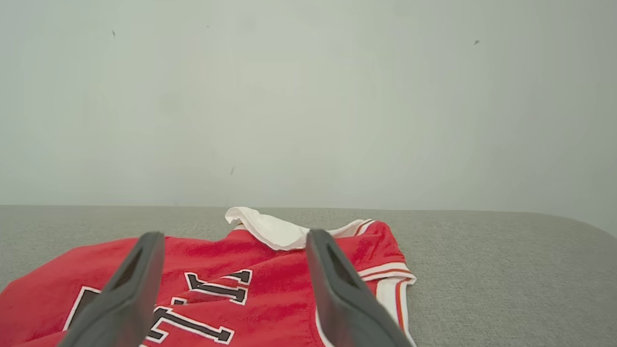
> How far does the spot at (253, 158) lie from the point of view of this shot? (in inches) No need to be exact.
25in.
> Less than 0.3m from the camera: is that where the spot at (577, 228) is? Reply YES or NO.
NO.
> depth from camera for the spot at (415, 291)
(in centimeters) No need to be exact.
31cm.
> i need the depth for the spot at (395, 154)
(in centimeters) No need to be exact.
64cm.
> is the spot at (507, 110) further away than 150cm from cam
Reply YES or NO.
NO.
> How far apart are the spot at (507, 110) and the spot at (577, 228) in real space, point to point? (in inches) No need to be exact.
9in.
